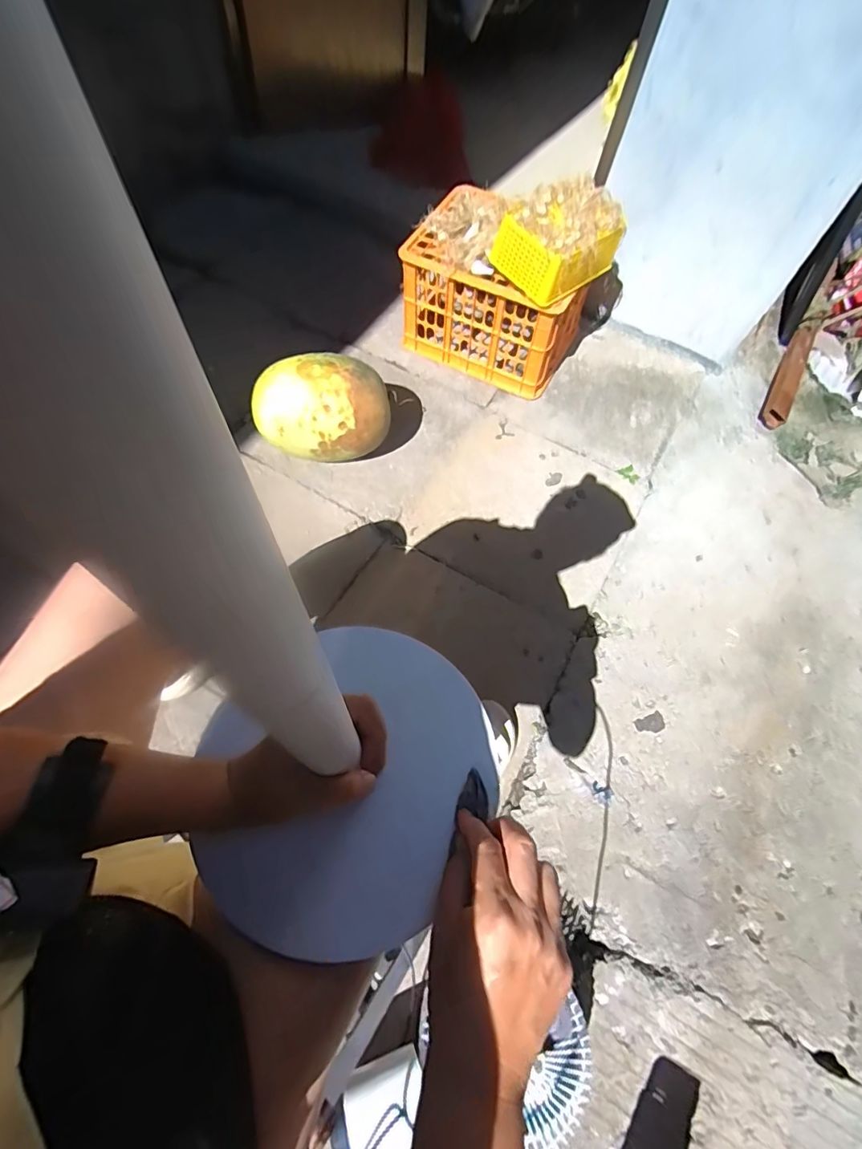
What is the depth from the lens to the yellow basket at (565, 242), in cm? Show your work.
Edges: (498, 274), (615, 200)
Real size across the view: about 34.0 cm
Size in pixels = sqrt((615 - 498)^2 + (274 - 200)^2) = 138 px
Focal length: about 480 px
Distance from the camera = focal length * real size / size in pixels = 480 * 34.0 / 138 = 118.3 cm
